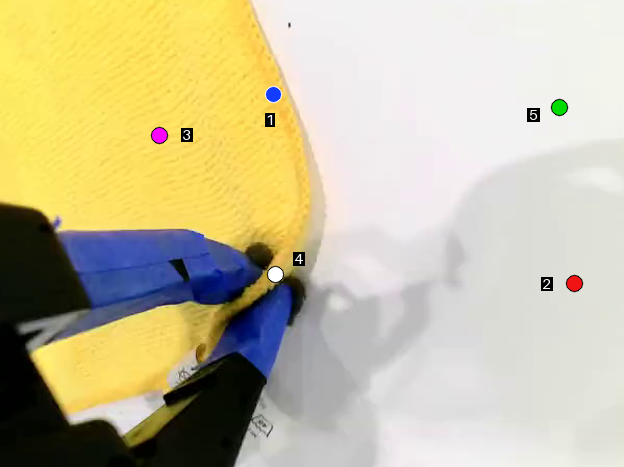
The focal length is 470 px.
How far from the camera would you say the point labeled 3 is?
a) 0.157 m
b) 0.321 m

a

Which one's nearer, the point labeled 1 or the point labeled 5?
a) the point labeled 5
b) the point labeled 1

a

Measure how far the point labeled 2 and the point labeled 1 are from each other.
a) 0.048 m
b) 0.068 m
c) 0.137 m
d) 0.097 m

d

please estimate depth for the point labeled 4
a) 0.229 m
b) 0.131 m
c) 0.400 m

b

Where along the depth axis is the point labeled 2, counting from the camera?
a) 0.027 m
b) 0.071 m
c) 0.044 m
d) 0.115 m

d

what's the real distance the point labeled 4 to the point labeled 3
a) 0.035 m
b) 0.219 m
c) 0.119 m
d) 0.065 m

d

